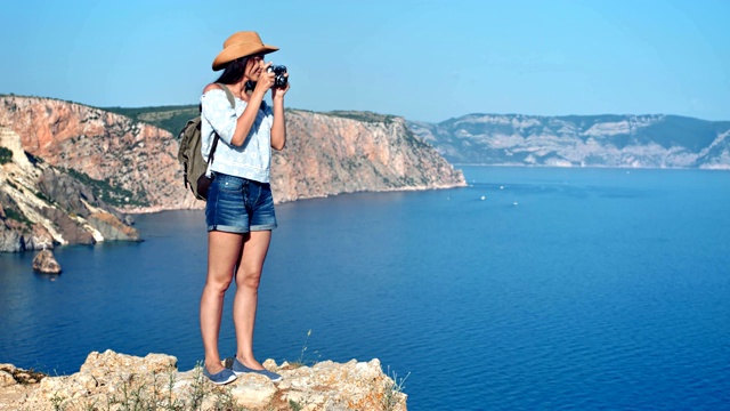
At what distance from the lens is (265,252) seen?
29.0ft

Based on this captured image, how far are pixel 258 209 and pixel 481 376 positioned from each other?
43.3 m

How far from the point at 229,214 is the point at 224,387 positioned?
62.7 inches

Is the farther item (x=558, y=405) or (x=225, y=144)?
(x=558, y=405)

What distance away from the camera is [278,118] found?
8.77 metres

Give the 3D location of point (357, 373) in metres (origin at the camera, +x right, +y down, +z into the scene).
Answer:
(-0.07, 1.61, 8.61)

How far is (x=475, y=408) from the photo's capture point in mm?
44000

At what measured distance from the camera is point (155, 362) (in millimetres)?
8938

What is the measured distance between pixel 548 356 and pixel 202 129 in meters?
49.2

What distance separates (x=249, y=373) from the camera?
859 cm

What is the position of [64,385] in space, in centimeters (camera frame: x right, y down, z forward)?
(-270, 161, 809)

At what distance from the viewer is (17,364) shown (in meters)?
48.7

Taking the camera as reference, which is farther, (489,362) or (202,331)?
(489,362)

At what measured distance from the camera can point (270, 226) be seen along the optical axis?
8.66 m

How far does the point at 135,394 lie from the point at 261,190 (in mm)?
2202

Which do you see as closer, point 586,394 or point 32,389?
point 32,389

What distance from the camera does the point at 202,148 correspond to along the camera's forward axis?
8.43m

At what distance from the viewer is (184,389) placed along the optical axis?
818cm

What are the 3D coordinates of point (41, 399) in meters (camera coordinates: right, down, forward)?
(-2.90, 1.74, 8.10)

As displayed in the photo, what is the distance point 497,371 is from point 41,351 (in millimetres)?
26678

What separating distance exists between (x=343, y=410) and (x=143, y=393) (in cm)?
181
